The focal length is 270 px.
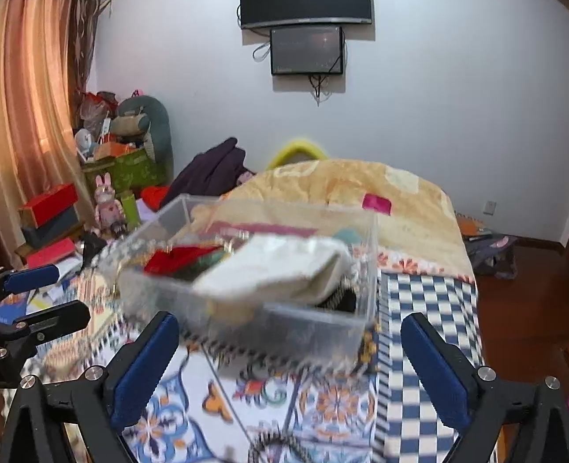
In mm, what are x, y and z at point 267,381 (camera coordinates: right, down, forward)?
(-15, 124, 202)

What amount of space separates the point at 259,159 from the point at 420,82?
109.8cm

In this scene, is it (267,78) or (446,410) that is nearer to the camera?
(446,410)

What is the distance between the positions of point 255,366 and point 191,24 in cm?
192.8

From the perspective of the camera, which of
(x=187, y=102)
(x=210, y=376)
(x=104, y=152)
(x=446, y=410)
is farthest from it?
(x=187, y=102)

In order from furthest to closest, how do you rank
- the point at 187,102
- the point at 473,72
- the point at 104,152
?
the point at 187,102 → the point at 104,152 → the point at 473,72

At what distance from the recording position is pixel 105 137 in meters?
1.456

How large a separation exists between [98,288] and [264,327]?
0.273m

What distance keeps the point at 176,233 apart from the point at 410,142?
1.476 meters

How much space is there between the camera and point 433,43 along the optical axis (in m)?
1.084

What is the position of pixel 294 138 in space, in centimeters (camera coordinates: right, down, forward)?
(5.7, -55.6, 157.7)

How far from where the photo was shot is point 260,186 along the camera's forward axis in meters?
0.892

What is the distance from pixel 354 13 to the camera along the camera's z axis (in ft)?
3.515

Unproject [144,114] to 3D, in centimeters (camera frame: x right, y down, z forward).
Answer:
(-93.2, -78.2, 152.8)

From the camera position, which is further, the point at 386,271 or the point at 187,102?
the point at 187,102

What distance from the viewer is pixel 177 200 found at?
0.345 metres

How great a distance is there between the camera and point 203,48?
1.397 meters

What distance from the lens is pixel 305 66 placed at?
1287 millimetres

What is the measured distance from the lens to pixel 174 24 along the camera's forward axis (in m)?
1.327

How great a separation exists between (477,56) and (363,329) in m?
1.742

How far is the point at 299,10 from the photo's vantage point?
112.5 centimetres

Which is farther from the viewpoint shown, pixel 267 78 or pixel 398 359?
pixel 267 78

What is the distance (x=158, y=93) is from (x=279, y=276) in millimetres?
1949
